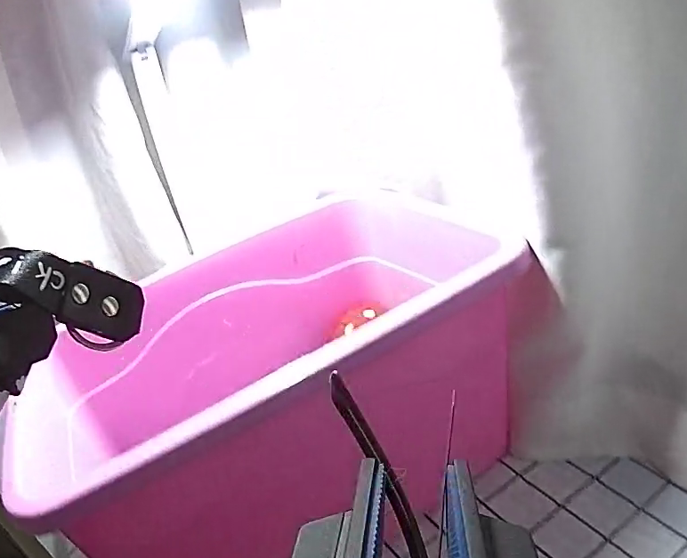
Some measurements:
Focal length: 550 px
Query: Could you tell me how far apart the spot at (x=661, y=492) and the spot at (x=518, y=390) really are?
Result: 5.6 inches.
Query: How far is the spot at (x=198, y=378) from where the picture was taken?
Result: 20.2 inches.
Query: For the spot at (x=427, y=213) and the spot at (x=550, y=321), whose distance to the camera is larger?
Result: The spot at (x=427, y=213).
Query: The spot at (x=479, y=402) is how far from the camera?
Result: 14.8 inches.
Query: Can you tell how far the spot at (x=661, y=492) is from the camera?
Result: 13.0 inches.
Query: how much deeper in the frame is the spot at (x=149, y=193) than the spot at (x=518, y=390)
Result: 7.2 inches.
